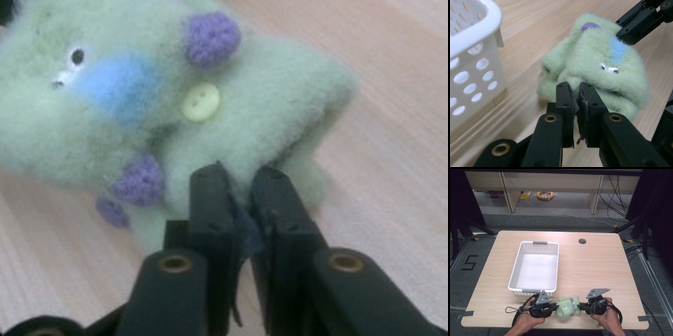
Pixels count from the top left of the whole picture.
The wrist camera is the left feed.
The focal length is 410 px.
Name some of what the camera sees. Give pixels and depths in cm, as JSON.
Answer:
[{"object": "toy", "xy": [111, 105], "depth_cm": 10.6}]

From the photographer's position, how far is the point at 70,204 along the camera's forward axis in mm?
147

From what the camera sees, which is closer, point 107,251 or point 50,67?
point 50,67

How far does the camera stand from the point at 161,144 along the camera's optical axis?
3.85 inches

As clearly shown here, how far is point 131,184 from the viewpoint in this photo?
0.10 meters

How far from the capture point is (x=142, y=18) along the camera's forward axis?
0.11m

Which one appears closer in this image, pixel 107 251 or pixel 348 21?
pixel 107 251

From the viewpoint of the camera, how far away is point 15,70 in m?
0.11

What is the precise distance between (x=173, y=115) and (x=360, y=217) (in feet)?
0.23

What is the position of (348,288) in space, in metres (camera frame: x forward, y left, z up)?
(0.063, -0.019, -0.018)

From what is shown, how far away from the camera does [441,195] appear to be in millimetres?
132

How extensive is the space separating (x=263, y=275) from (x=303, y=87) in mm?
41

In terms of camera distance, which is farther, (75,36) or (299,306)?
(75,36)

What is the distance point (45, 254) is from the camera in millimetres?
141

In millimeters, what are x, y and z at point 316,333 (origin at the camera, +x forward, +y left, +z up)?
(69, -15, -28)

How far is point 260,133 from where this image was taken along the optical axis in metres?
0.09

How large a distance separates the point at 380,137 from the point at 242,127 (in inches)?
2.88

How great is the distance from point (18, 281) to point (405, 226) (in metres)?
0.13
